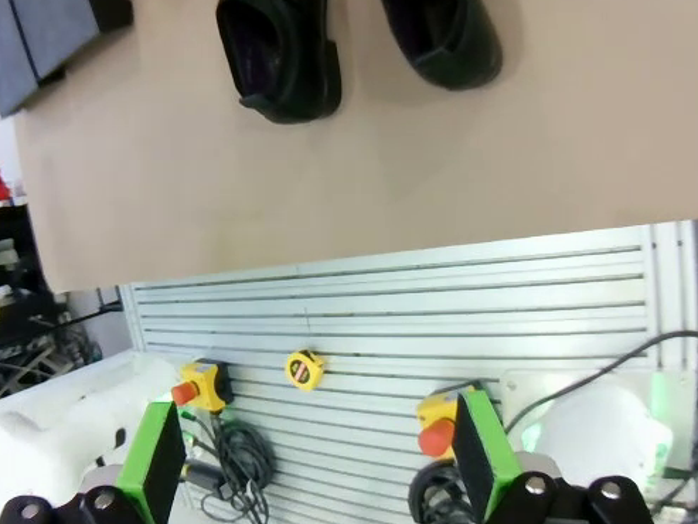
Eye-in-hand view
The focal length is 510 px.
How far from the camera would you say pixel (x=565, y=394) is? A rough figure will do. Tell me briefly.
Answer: I'd say 545 mm.
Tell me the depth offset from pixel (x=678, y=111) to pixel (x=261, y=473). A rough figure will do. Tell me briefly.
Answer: by 554 mm
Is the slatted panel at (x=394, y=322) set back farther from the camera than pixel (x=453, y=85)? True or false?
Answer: True
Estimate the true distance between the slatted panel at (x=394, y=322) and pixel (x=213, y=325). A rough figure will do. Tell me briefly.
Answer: 375 mm or so.
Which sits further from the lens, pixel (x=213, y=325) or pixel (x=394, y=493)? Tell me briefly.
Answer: That would be pixel (x=213, y=325).
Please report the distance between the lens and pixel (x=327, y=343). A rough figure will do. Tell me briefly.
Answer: I'd say 762 mm.
